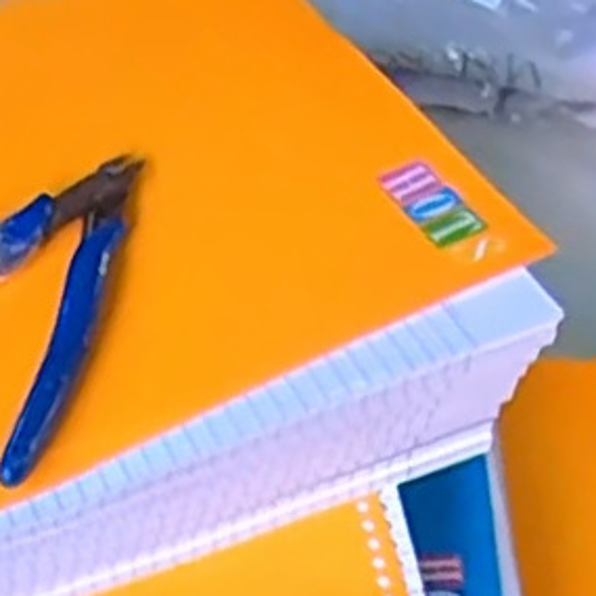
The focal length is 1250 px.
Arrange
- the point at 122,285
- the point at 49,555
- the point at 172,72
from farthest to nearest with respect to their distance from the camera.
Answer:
the point at 172,72 > the point at 122,285 > the point at 49,555

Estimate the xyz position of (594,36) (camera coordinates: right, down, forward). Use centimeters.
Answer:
(16.4, -14.5, 70.8)

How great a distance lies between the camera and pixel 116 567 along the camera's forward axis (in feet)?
1.158

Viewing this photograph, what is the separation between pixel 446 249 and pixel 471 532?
11.8cm

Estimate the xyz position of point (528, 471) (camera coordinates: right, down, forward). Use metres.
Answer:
(0.103, 0.078, 0.574)

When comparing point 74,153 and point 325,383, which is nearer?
point 325,383

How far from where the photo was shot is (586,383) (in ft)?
1.840

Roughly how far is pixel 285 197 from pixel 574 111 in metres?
0.385

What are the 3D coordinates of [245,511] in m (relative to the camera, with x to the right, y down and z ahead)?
(-0.015, 0.062, 0.364)

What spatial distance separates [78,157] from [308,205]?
0.074 m

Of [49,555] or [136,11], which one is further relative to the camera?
[136,11]

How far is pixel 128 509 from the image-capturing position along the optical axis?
1.066ft

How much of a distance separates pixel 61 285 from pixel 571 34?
45.7 centimetres

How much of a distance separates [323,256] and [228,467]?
2.97 inches

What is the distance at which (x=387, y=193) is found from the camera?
15.03 inches

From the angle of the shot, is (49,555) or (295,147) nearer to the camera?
(49,555)

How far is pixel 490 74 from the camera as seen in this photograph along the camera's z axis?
2.371ft

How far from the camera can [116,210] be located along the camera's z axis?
0.369m

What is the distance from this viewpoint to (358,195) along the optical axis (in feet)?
1.252

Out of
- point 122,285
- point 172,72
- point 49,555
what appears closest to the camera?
point 49,555

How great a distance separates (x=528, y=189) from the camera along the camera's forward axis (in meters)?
0.722

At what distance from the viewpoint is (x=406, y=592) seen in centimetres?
35.8

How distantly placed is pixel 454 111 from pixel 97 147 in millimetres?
394
